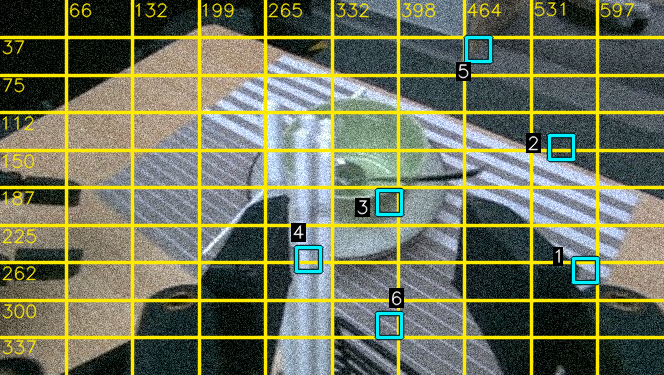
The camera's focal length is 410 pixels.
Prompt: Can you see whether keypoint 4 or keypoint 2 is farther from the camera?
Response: keypoint 2

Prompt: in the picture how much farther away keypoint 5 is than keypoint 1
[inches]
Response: 49.1 inches

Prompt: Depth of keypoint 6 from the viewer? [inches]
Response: 12.2 inches

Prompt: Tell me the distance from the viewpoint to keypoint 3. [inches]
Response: 12.7 inches

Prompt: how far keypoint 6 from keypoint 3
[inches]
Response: 3.7 inches

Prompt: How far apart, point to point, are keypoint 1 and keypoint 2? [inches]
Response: 40.5 inches

